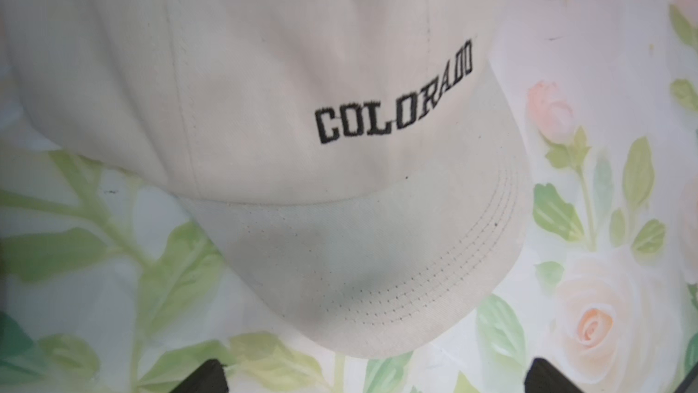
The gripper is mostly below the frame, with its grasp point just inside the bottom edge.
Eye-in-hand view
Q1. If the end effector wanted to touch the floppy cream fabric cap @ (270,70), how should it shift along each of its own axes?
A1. left: 3.4 centimetres; up: 7.8 centimetres; forward: 4.2 centimetres

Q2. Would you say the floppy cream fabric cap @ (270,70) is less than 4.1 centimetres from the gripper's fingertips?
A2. no

